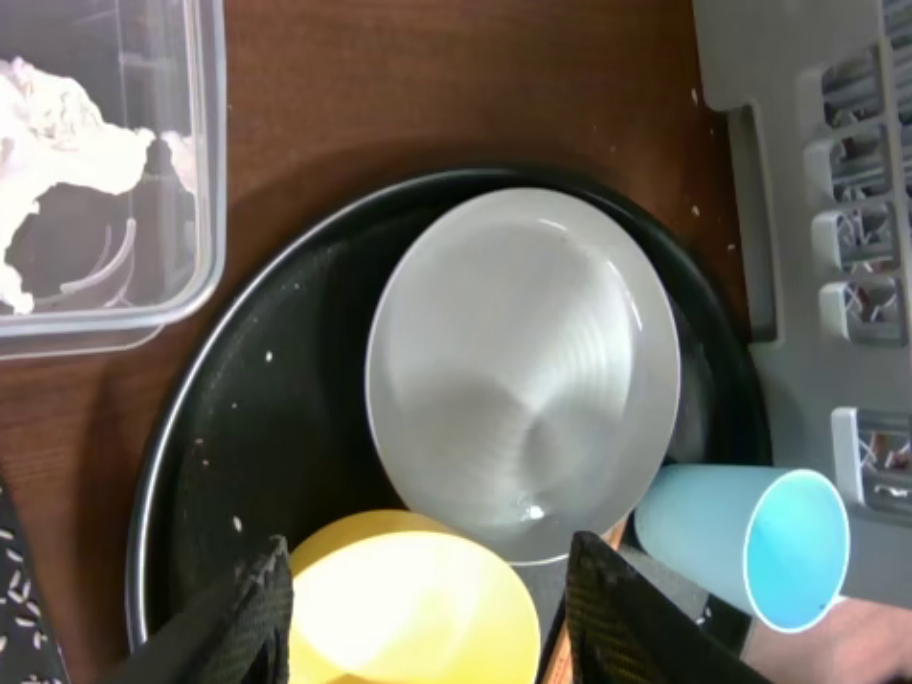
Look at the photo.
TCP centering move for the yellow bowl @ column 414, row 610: left by 0.8 cm, then down by 15.6 cm
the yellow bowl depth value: 27.8 cm
